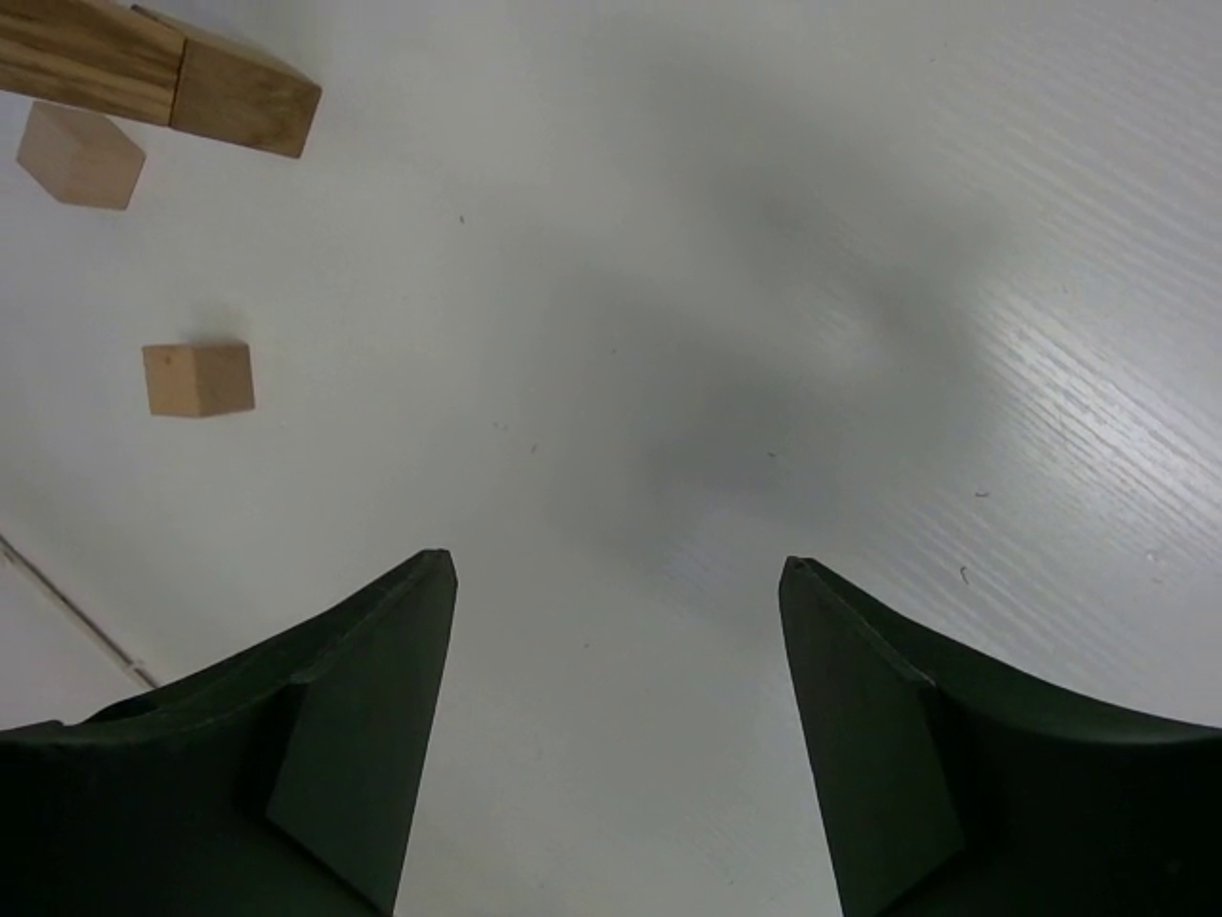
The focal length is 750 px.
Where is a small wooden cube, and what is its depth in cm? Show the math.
Position in the image: (197, 381)
Edge pixels: (197, 345), (200, 418)
Span in pixels = √((200 − 197)² + (418 − 345)²) = 73 px
Actual span ≈ 3.0 cm
Distance from the camera = focal length × actual span ÷ span in pixels = 750 × 3.0 ÷ 73 = 30.8 cm
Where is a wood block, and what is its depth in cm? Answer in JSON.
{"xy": [86, 163], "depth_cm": 31.3}
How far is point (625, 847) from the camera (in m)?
0.32
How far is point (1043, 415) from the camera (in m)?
0.23
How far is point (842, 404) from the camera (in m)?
0.25
